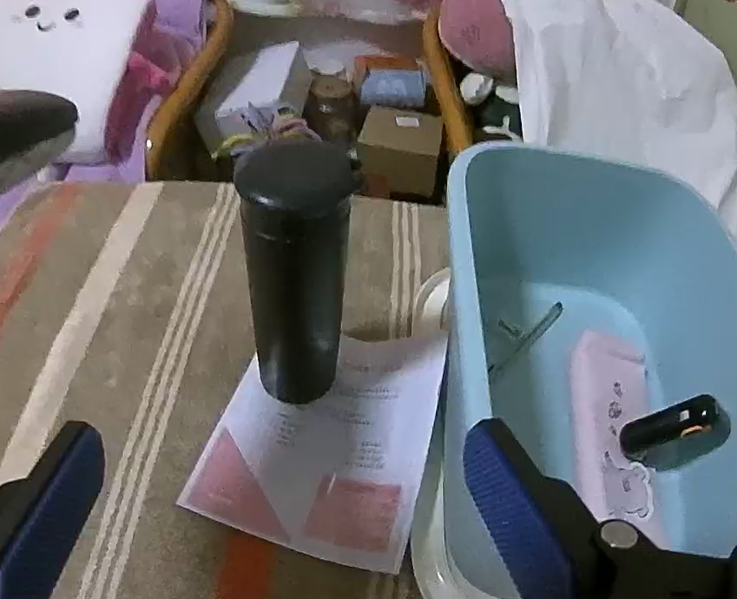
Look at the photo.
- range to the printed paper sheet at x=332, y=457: 39.1 centimetres
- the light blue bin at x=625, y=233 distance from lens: 45.8 centimetres
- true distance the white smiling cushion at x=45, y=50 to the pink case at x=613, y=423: 88.1 centimetres
